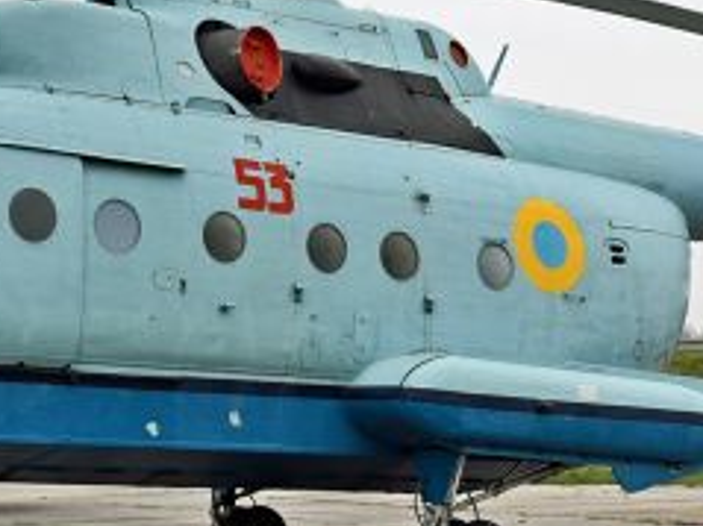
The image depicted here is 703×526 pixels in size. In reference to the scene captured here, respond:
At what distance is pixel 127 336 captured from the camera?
11.5m

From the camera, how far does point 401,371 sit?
12563mm

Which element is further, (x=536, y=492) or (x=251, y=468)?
(x=536, y=492)

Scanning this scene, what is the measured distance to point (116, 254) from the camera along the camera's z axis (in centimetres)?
1156

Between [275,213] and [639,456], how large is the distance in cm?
342

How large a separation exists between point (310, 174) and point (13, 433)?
292 cm

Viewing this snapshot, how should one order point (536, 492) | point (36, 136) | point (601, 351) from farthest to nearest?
point (536, 492), point (601, 351), point (36, 136)

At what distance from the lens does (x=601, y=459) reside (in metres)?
13.2

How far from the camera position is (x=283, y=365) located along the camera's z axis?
12268 mm

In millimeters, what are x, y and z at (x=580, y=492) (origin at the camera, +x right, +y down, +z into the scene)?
(3642, 3637, 28085)

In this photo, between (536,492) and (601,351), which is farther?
(536,492)

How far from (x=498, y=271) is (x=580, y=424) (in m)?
1.36

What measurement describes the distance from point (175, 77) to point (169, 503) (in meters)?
12.7

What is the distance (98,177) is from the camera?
38.0ft

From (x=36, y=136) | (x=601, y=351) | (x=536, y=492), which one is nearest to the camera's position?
(x=36, y=136)

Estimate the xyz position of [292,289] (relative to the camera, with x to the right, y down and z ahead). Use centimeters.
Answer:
(-41, 18, 1238)

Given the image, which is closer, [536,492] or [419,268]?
[419,268]

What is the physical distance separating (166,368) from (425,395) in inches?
74.3

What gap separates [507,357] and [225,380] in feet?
8.44

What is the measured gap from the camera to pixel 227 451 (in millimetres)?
12001

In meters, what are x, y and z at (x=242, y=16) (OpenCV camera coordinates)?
(-0.82, -1.85, 13.20)

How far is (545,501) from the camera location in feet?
82.8

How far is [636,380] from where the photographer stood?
1365 cm
